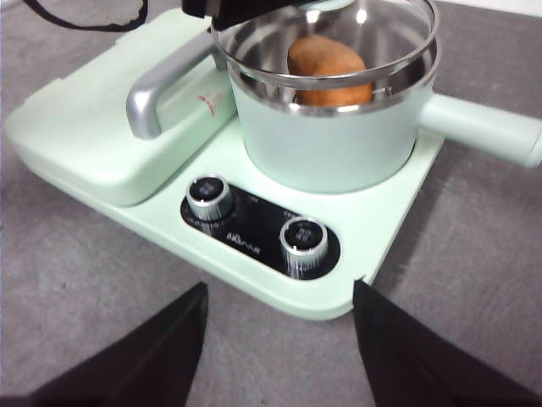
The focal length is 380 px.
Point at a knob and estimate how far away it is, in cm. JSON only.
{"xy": [209, 198], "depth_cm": 29.0}
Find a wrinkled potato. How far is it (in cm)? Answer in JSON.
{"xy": [315, 54], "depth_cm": 28.8}
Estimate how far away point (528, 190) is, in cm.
36.3
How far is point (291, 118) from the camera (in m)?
0.256
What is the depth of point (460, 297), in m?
0.304
